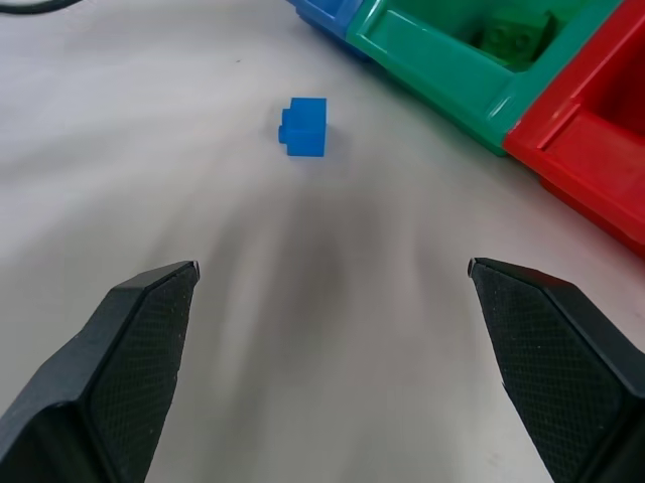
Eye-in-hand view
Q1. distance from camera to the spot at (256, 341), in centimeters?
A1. 14.6 centimeters, roughly.

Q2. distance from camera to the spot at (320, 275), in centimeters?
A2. 16.5 centimeters, roughly.

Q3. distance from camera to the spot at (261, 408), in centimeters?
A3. 13.0 centimeters, roughly.

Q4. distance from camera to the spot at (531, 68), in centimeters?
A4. 17.0 centimeters, roughly.

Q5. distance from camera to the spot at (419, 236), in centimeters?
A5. 17.6 centimeters, roughly.

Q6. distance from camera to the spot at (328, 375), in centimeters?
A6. 13.7 centimeters, roughly.

